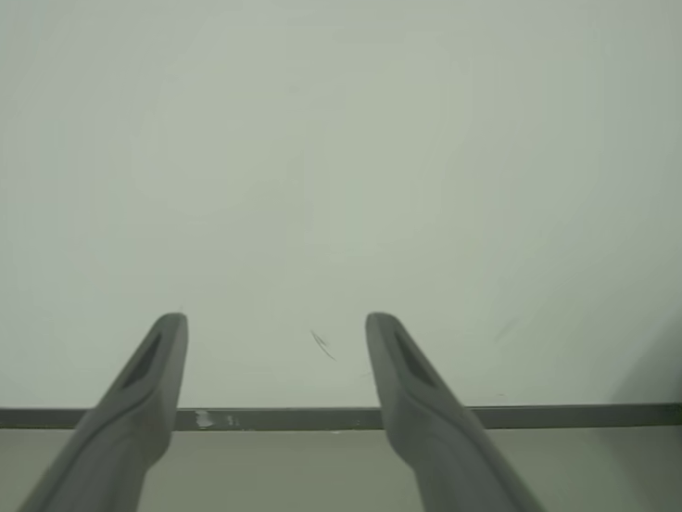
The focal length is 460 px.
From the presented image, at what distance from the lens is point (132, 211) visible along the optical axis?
547 mm

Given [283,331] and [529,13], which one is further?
[283,331]

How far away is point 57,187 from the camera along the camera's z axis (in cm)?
52.8

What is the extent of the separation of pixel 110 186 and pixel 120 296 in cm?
16.0

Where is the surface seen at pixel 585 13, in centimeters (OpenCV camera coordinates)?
(24.0, -24.0, 47.4)

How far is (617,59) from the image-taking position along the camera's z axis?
1.626ft

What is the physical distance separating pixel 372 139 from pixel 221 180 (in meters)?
0.182

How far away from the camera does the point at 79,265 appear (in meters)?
0.577

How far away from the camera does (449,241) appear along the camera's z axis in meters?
0.583

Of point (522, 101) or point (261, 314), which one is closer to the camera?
point (522, 101)

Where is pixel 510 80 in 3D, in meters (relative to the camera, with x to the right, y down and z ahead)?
(0.176, -0.185, 0.501)

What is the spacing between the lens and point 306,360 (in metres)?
0.660

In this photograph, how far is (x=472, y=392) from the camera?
2.272 feet

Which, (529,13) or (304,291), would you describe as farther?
(304,291)

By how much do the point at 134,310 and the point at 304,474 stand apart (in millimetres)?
336

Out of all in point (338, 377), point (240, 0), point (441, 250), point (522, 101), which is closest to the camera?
point (240, 0)

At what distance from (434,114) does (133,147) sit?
346 millimetres

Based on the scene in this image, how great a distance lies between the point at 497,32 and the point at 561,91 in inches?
3.77

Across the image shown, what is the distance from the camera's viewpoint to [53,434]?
0.675m

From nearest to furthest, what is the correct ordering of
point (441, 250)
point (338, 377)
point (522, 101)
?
point (522, 101) → point (441, 250) → point (338, 377)

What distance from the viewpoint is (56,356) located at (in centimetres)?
64.2

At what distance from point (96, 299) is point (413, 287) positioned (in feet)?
1.437

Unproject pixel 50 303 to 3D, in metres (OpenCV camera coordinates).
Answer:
(-0.416, 0.069, 0.600)
